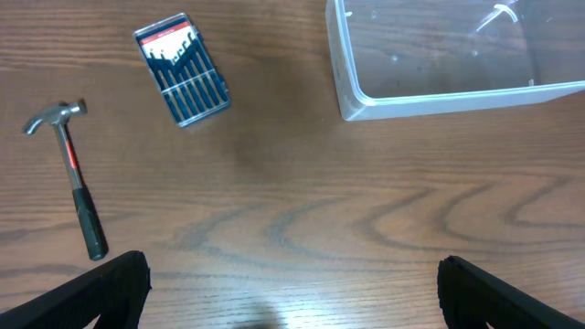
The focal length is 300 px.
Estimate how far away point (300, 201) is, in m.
0.358
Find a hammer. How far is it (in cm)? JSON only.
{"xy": [56, 114], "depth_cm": 34.1}
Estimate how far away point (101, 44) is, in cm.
36.4
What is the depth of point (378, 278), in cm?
35.3
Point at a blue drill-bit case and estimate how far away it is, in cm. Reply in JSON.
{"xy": [189, 80], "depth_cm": 35.6}
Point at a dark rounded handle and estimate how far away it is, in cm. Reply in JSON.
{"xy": [94, 237], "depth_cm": 32.3}
